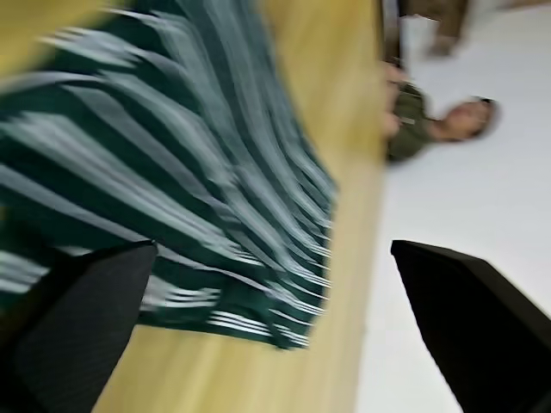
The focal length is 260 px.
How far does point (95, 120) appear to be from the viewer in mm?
115

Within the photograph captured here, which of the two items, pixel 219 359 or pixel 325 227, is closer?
pixel 219 359

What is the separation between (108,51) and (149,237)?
0.090 meters

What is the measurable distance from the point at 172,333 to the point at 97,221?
0.260 ft

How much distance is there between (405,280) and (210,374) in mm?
160

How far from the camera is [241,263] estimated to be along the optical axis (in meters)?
0.210

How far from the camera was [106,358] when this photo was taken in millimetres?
67

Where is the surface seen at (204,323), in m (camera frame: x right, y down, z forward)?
(-0.049, 0.069, 0.181)

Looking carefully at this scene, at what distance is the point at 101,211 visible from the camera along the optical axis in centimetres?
12.1

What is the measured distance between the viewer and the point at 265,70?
0.230 meters

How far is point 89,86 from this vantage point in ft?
0.369

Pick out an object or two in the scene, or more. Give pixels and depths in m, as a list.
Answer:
- T-shirt (155, 199): 0.144 m

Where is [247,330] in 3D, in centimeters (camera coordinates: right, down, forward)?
(-2.4, 9.2, 22.6)

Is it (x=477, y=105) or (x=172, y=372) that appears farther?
(x=477, y=105)

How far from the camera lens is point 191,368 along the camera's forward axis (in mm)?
171

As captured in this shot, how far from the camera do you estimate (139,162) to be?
0.134 meters

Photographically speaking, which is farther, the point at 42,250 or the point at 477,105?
the point at 477,105

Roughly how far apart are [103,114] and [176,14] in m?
0.080
